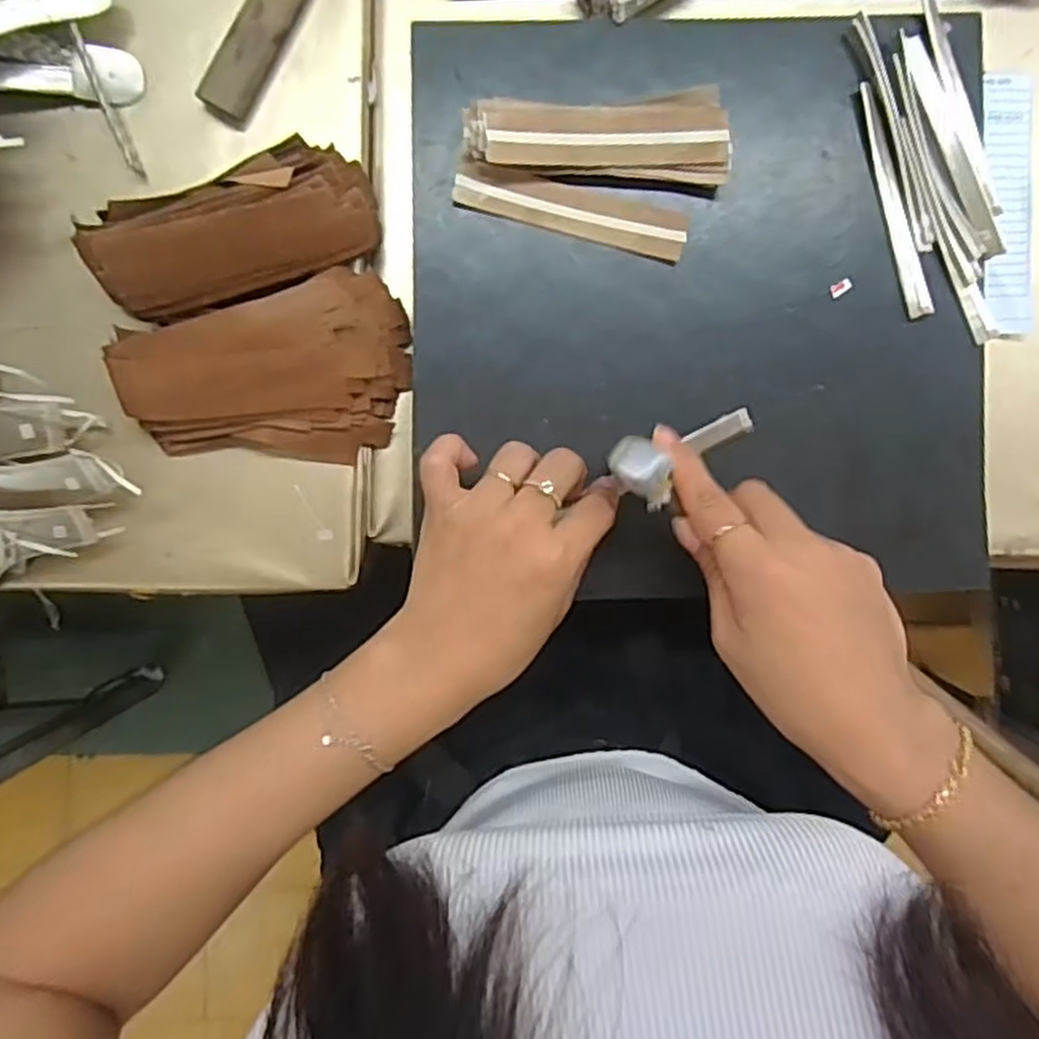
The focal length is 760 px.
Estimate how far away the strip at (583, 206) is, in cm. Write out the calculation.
Endpoints: (455, 175), (687, 239)
True size ≈ 12.6 cm
Apparent size = √((687 - 455)² + (239 - 175)²) = 241 px
Distance = focal length × true size / apparent size = 760 × 12.6 / 241 = 39.7 cm
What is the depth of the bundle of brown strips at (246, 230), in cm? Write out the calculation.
Endpoints: (96, 281), (371, 183)
True size ≈ 14.8 cm
Apparent size = √((371 - 96)² + (281 - 183)²) = 292 px
Distance = focal length × true size / apparent size = 760 × 14.8 / 292 = 38.5 cm
